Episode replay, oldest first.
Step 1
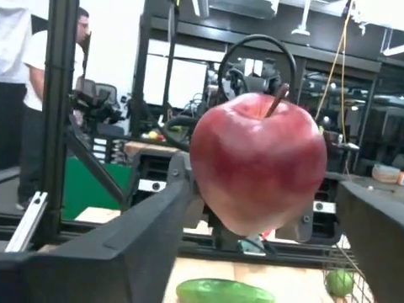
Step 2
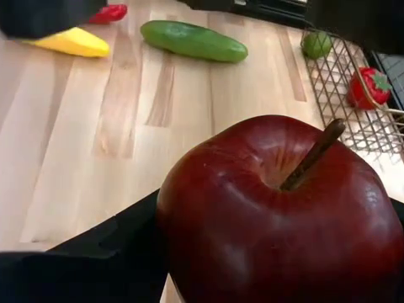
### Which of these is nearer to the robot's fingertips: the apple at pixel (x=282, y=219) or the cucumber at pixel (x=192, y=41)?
the apple

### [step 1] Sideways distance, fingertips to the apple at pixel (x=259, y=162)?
left by 0.4 centimeters

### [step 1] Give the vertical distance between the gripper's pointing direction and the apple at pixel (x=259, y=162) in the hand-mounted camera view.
up by 1.3 centimeters

